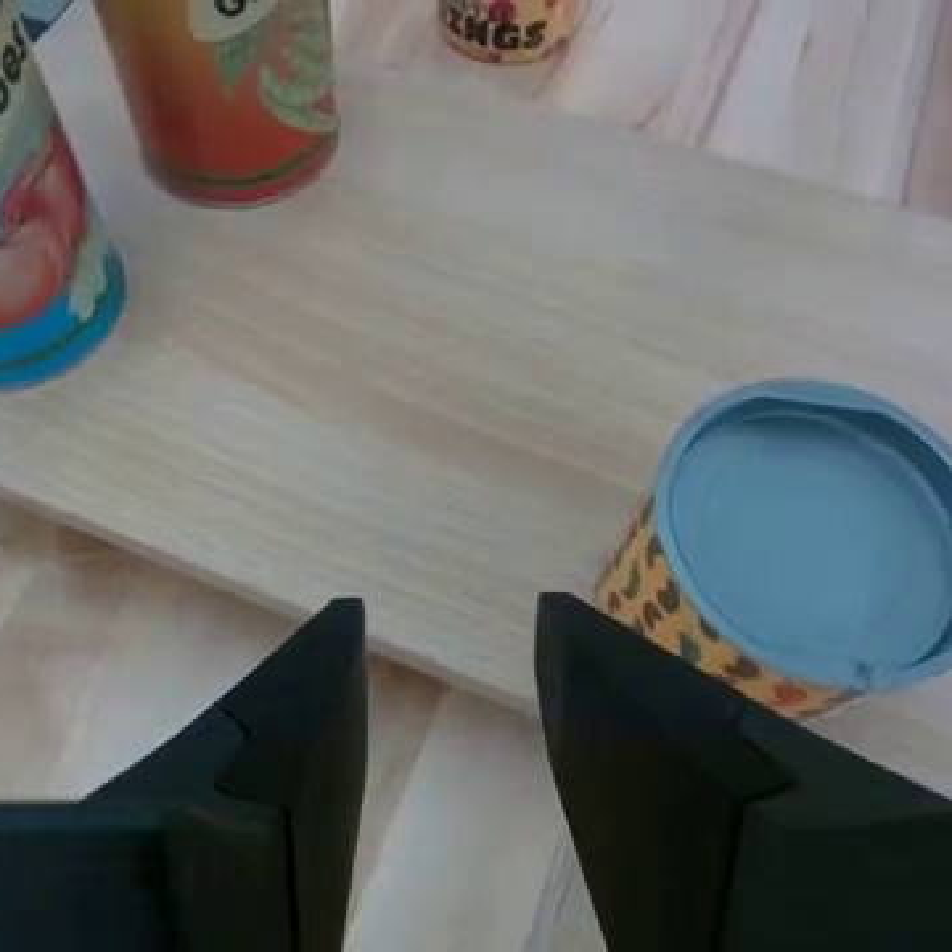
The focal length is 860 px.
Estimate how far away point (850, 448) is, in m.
0.176
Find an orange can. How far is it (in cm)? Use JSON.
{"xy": [220, 96], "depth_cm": 25.2}
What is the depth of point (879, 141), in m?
0.347
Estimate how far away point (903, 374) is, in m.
0.245
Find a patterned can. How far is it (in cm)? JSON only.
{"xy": [829, 540], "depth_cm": 16.9}
